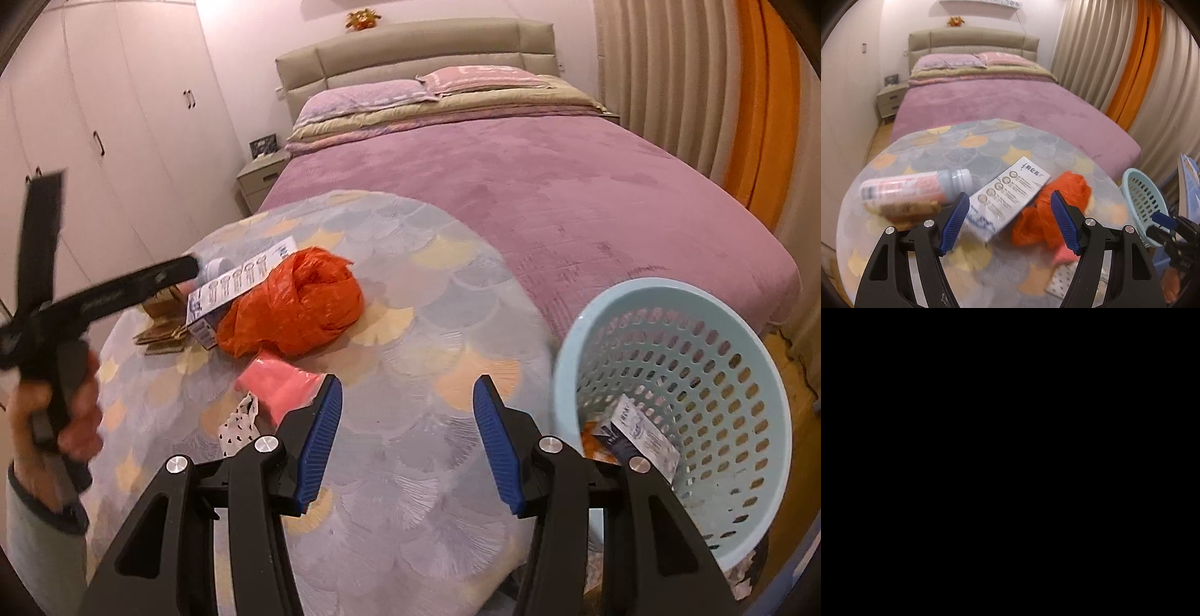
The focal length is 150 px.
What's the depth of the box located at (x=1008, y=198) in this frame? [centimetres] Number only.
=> 17.2
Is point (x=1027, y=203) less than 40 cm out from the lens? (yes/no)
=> yes
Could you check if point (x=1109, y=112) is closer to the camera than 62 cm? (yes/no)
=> no
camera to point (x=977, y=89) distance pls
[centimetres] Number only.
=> 102.1
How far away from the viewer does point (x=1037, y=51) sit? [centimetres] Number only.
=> 194.0
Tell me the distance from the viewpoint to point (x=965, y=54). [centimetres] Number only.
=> 124.3
